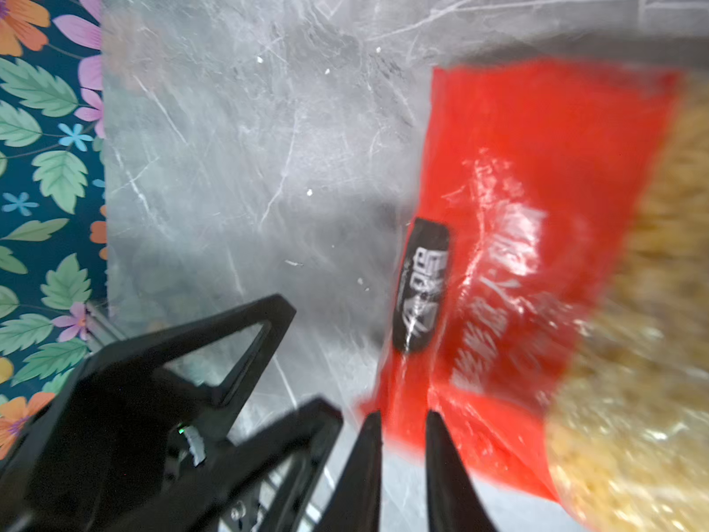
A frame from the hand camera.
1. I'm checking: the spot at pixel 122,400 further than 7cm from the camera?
Yes
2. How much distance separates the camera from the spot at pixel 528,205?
8.4cm
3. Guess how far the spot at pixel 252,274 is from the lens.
26.6cm
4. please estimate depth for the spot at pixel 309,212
21.8cm
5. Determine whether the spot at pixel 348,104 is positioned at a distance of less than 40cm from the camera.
Yes
